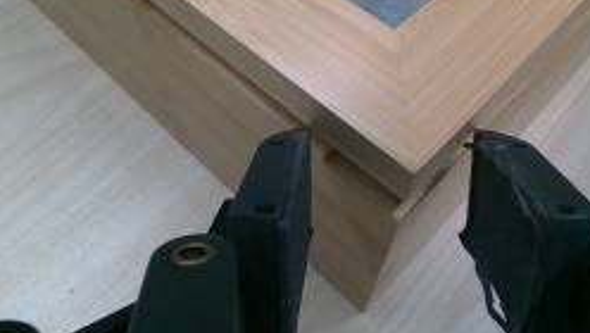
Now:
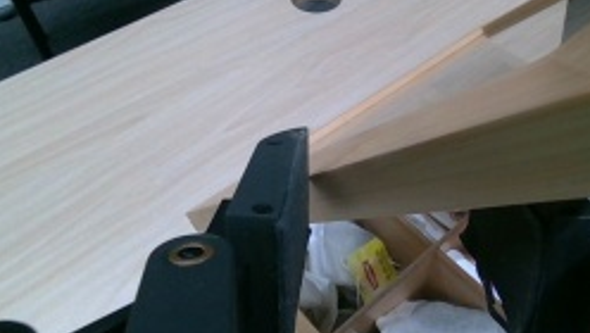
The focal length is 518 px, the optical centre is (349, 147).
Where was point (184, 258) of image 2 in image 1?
on the gripper
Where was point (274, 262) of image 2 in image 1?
on the gripper
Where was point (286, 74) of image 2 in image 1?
out of view
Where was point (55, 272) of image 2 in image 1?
out of view
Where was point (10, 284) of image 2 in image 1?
out of view
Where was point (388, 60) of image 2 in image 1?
out of view
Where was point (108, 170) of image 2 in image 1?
out of view
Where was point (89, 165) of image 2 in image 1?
out of view
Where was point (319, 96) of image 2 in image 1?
out of view
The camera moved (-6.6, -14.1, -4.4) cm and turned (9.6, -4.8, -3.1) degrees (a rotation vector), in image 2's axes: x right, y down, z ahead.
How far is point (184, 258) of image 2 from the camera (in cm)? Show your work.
Match in image 1: it moves with the camera, so can't triangulate
Depth by eye: about 7.0 cm
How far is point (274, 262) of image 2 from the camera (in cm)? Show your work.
Match in image 1: it moves with the camera, so can't triangulate
Depth by eye: about 7.5 cm
